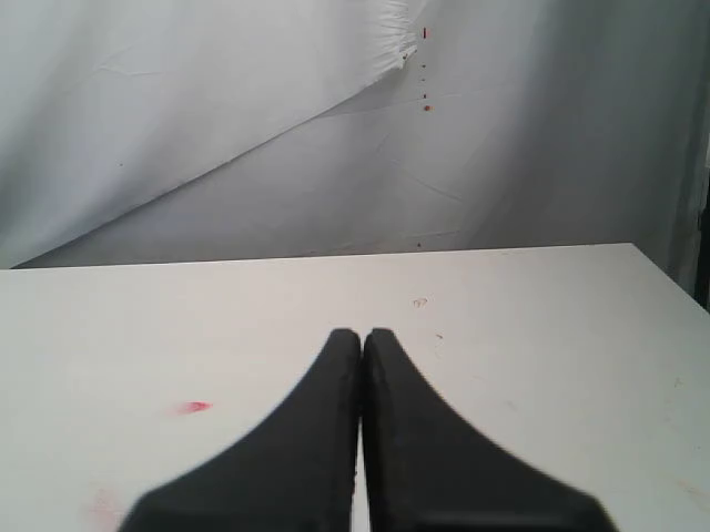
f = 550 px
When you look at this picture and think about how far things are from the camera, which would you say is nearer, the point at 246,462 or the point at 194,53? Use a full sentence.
Of the point at 194,53 and the point at 246,462, the one nearer the lens is the point at 246,462.

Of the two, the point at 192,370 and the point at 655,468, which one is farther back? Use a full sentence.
Ranking the point at 192,370 and the point at 655,468 by depth, the farther comes out as the point at 192,370.

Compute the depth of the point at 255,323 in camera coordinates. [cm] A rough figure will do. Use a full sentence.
Looking through the camera, the point at 255,323 is about 57 centimeters away.

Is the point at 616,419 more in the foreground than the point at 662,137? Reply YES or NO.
YES

